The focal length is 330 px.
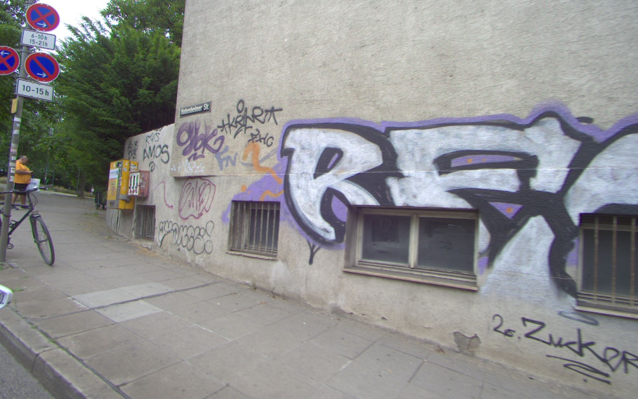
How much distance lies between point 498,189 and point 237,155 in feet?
12.0

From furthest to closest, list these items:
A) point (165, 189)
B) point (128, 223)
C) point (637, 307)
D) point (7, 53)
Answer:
point (128, 223)
point (165, 189)
point (7, 53)
point (637, 307)

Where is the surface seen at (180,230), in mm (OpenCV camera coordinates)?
(-2453, 367, 5753)

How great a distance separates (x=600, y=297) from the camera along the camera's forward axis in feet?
9.93

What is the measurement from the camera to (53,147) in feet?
69.1

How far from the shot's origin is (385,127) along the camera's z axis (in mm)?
3918

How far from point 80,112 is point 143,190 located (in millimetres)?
3066

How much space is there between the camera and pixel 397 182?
374 cm

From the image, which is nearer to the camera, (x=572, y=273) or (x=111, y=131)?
(x=572, y=273)

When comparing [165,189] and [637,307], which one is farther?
[165,189]

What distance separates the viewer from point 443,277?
371 cm

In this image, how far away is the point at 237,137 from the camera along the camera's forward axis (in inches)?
203

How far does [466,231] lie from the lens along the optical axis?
12.0 ft

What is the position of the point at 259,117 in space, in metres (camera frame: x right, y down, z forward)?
(-0.92, -1.33, 4.96)

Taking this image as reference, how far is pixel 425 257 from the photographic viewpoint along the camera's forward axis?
3.81 meters

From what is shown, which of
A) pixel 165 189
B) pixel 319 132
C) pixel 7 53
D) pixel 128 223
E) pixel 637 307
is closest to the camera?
pixel 637 307

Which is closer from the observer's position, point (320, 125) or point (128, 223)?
point (320, 125)

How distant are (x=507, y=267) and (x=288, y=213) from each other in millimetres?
2651

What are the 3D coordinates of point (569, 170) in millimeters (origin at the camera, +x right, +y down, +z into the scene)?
(2268, -331, 2986)

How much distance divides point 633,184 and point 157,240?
6.76 meters

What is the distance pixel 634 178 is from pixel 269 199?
386 cm

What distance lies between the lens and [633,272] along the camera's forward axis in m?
2.74

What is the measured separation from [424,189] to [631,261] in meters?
1.88
